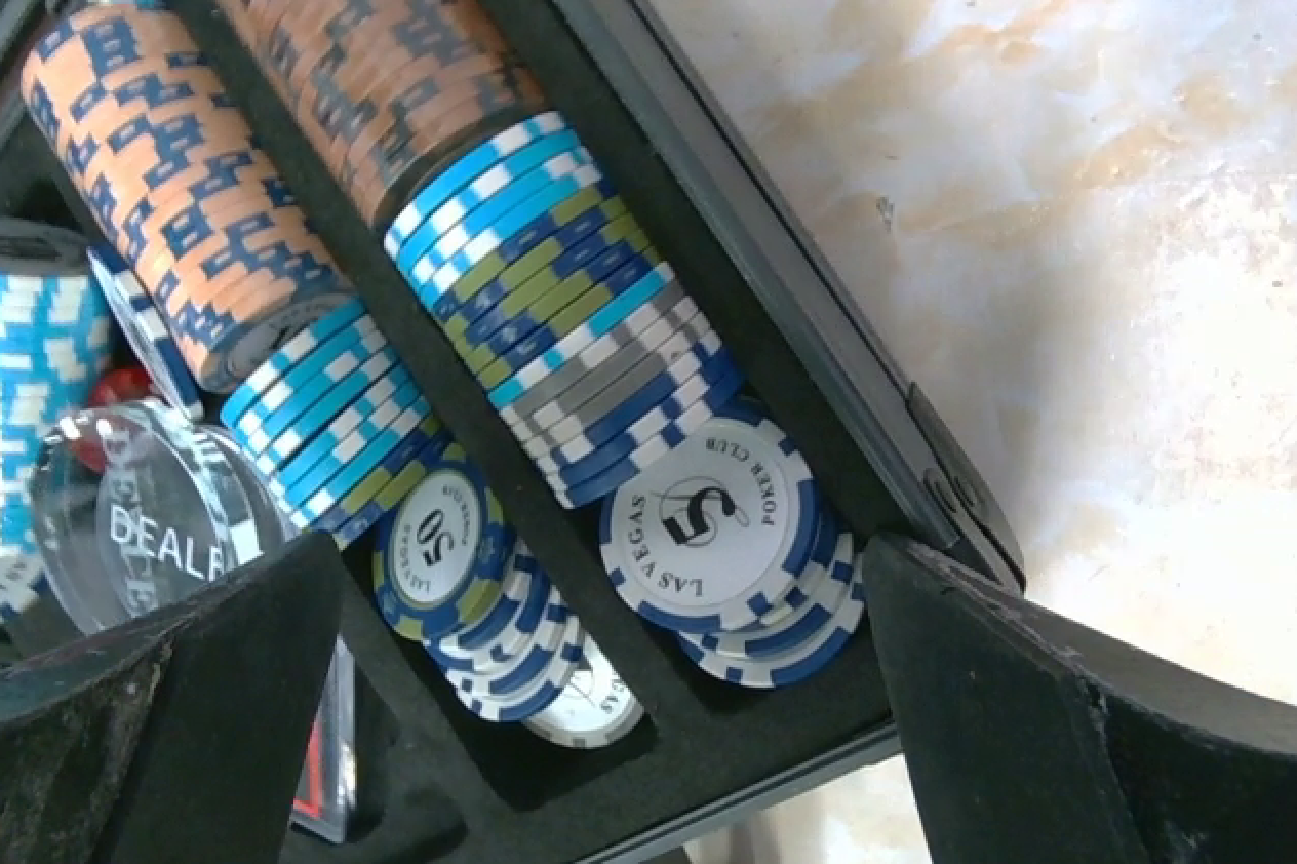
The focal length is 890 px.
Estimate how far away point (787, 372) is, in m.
0.140
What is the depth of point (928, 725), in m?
0.122
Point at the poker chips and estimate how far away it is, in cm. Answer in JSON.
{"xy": [602, 707], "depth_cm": 17.7}
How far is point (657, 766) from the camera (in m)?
0.167
